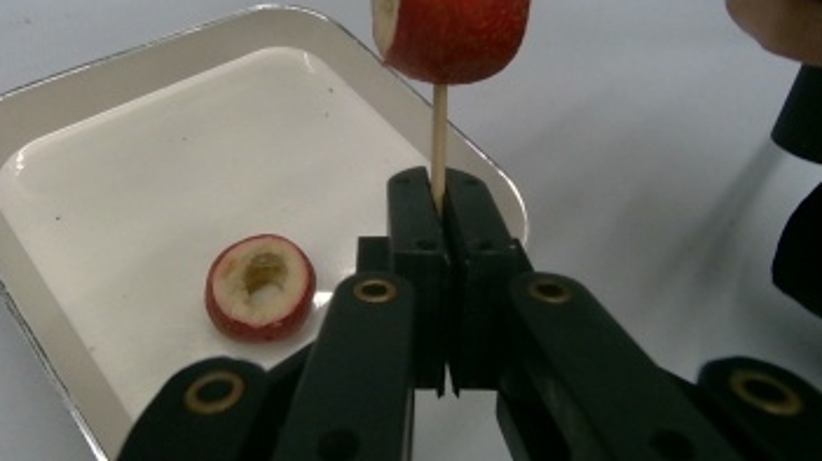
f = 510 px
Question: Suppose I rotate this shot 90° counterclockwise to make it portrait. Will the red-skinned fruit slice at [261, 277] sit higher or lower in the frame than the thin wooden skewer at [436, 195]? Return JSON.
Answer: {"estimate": "lower"}

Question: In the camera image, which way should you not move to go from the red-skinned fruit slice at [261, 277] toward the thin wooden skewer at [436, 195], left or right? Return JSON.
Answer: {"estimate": "left"}

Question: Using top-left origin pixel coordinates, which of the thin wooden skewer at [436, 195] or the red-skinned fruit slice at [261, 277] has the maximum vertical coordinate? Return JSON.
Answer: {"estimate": "the red-skinned fruit slice"}

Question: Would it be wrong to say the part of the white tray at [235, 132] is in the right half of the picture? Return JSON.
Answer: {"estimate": "yes"}

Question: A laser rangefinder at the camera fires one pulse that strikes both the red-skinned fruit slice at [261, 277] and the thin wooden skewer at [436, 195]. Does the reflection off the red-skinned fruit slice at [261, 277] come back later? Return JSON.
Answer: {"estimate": "yes"}

